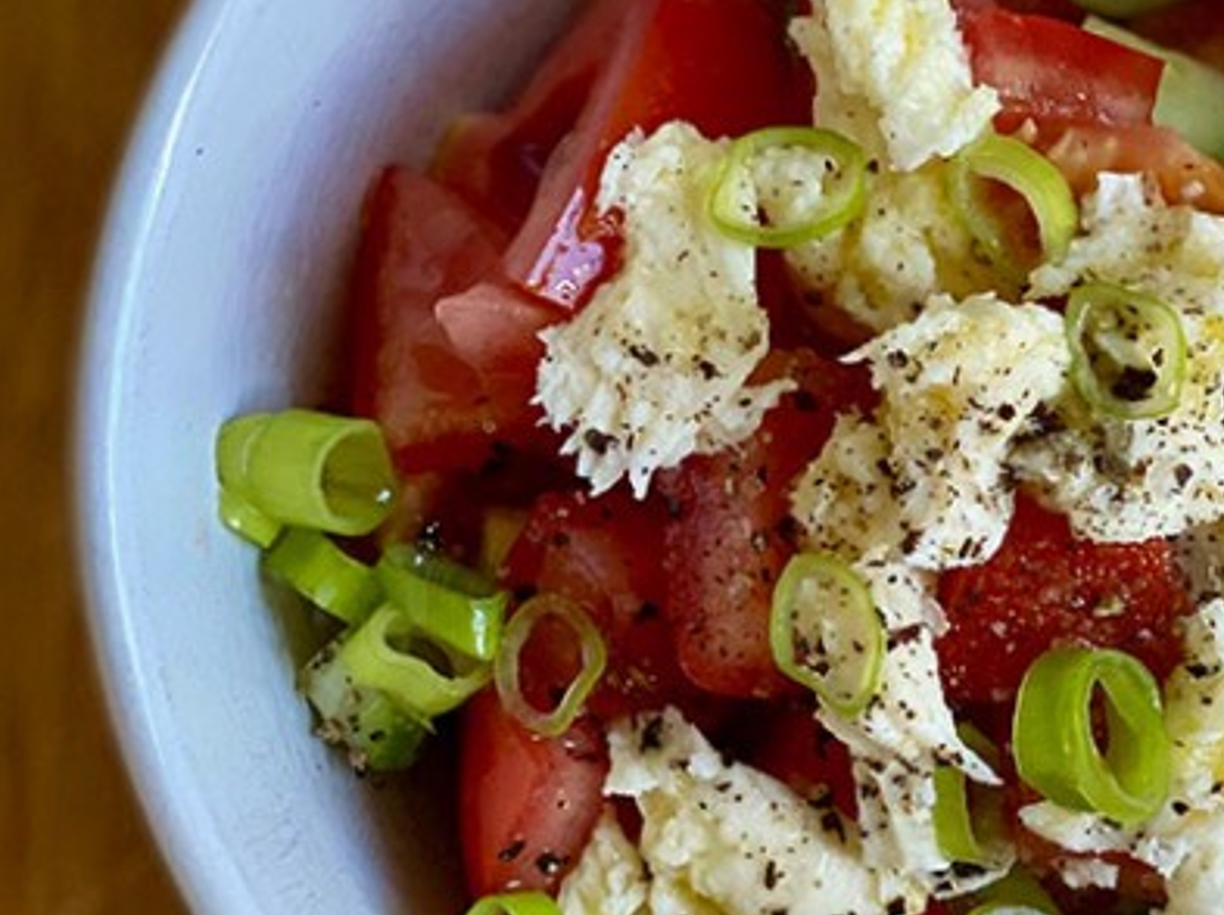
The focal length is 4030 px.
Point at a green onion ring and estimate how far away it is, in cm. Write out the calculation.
Pixel: (306, 471)
Endpoints: (213, 455), (397, 483)
Span in the image = sqrt((397 - 213)**2 + (483 - 455)**2) = 186 px
Physical span ~ 1.6 cm
Distance = focal length * physical span / span in the image = 4030 * 1.6 / 186 = 34.7 cm
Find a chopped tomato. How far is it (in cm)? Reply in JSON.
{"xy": [624, 91], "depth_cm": 34.3}
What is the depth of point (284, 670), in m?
0.344
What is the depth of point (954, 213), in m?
0.340
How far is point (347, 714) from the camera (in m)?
0.344
